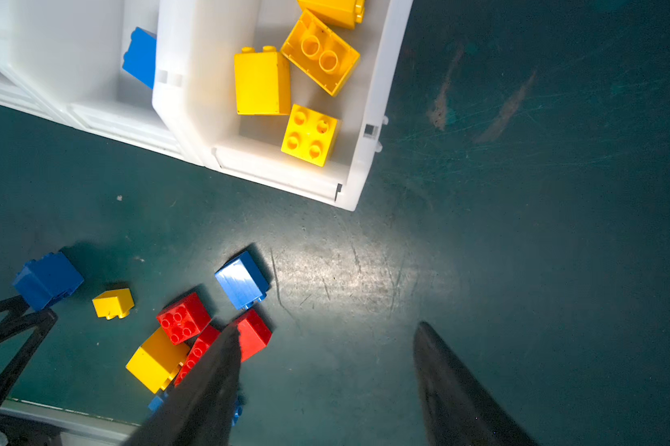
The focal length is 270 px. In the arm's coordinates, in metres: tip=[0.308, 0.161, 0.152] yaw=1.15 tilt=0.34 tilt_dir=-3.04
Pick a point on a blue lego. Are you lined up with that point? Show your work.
Blue lego: at (48, 280)
Spot straight below the gripper: (348, 229)
Error right in the image ≈ -0.292 m
Error up in the image ≈ -0.056 m
Image right, in the arm's axes = (cos(yaw), sin(yaw)) = (cos(1.15), sin(1.15)) = (0.408, 0.913)
Image up, in the arm's axes = (-sin(yaw), cos(yaw)) = (-0.913, 0.408)
Move = error right * image right + error up * image up = -0.292 * (0.408, 0.913) + (-0.056) * (-0.913, 0.408) = (-0.068, -0.289) m
Goal = tip + move = (0.308, 0.161) + (-0.068, -0.289) = (0.240, -0.128) m
Length of the move = sqrt((-0.068)^2 + (-0.289)^2) = 0.297 m
Lined up (within 0.02 m)? 0.297 >= 0.02, so no
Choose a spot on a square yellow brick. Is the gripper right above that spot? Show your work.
Square yellow brick: at (155, 362)
Spot straight below the gripper: (348, 229)
Error right in the image ≈ -0.177 m
Error up in the image ≈ -0.123 m
Image right, in the arm's axes = (cos(yaw), sin(yaw)) = (cos(1.15), sin(1.15)) = (0.408, 0.913)
Image up, in the arm's axes = (-sin(yaw), cos(yaw)) = (-0.913, 0.408)
Move = error right * image right + error up * image up = -0.177 * (0.408, 0.913) + (-0.123) * (-0.913, 0.408) = (0.040, -0.212) m
Goal = tip + move = (0.308, 0.161) + (0.040, -0.212) = (0.348, -0.051) m
Length of the move = sqrt(0.040^2 + (-0.212)^2) = 0.216 m
Lined up (within 0.02 m)? 0.216 >= 0.02, so no
